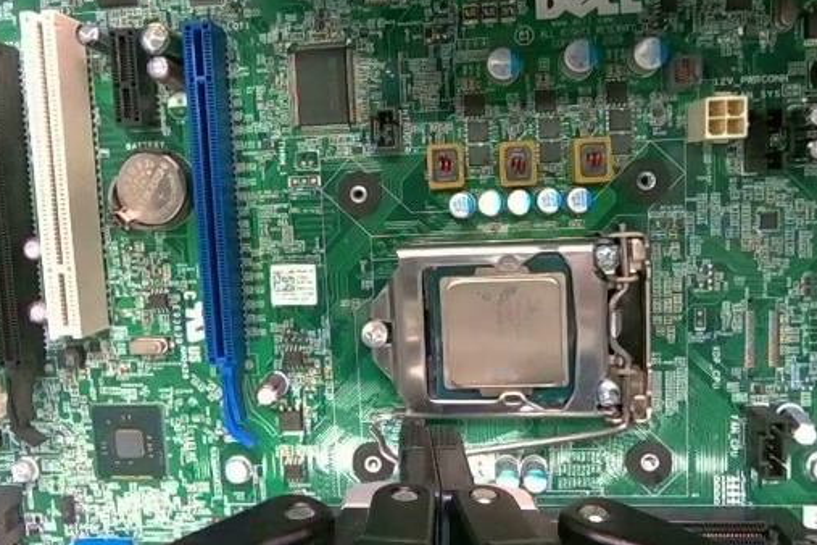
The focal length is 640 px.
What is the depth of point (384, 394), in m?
0.177
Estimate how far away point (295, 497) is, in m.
0.110
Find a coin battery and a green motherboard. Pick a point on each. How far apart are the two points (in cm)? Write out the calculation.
Coin battery: pixel (150, 191), depth ≈ 17.4 cm
Green motherboard: pixel (696, 257), depth ≈ 16.5 cm
Difference in the image plane ≈ 14.6 cm
Depth difference = 17.4 − 16.5 = 0.9 cm
Straight-line distance = √(difference in the image plane² + depth difference²) = √(14.6² + 0.9²) = 14.6 cm
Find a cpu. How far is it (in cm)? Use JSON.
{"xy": [497, 329], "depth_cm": 16.7}
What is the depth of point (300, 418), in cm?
18.0
